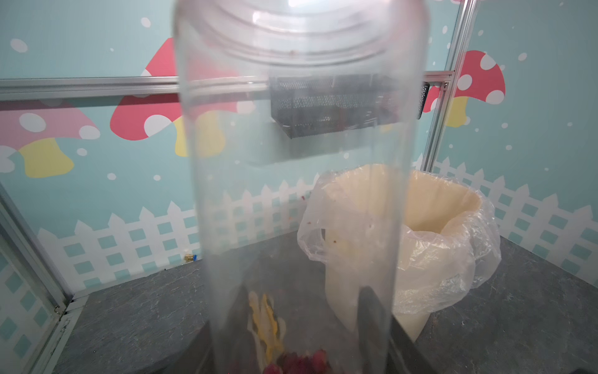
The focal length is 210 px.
**Question:** Say the depth of the spot at (472,128).
[A] 1270 mm
[B] 416 mm
[C] 727 mm
**Answer:** [C]

**Question:** What is the true 3D distance from the spot at (472,128) to the spot at (89,90)?
[A] 3872 mm
[B] 1037 mm
[C] 2004 mm
**Answer:** [B]

**Question:** How far does the camera sit from the spot at (73,312)?
[A] 659 mm
[B] 948 mm
[C] 318 mm
[D] 458 mm
**Answer:** [D]

